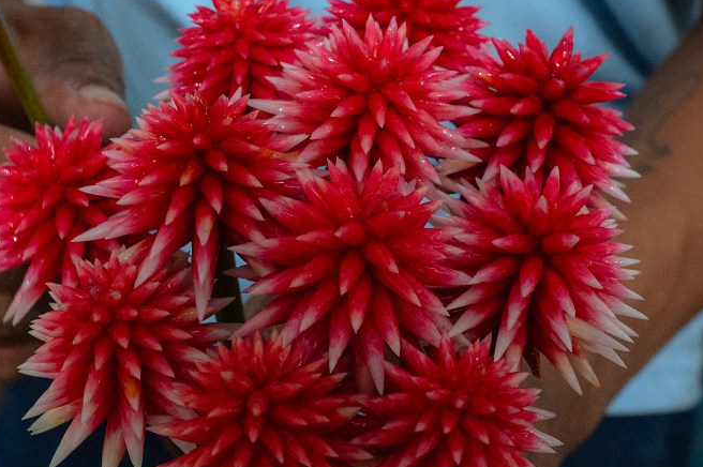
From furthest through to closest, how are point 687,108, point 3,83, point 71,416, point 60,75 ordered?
point 687,108
point 3,83
point 60,75
point 71,416

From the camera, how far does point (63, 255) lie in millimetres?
213

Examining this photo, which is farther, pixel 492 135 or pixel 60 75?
pixel 60 75

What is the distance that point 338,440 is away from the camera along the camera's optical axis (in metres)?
0.20

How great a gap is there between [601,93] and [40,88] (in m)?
0.21

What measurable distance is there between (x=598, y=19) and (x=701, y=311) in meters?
0.18

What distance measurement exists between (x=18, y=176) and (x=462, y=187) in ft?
0.33

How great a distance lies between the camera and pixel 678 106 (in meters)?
0.52

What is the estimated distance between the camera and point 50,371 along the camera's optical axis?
0.20 meters

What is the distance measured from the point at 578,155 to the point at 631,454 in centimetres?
42

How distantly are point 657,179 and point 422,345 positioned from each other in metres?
0.29

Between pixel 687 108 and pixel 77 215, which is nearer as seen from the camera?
pixel 77 215

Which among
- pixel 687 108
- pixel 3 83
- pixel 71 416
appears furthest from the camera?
pixel 687 108

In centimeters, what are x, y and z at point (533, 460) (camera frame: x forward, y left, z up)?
(30, -6, -7)

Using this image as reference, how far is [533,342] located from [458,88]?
0.06m

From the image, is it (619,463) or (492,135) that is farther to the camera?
(619,463)

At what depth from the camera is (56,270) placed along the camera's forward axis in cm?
22

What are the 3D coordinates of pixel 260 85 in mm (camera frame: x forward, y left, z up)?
(226, 22, 36)

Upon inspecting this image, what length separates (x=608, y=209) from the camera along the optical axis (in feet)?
0.69

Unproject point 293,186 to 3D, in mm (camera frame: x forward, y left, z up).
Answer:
(203, 13, 10)

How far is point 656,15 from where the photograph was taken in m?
0.56

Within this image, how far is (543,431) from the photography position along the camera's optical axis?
306mm

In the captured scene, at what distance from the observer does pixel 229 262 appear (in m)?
0.22
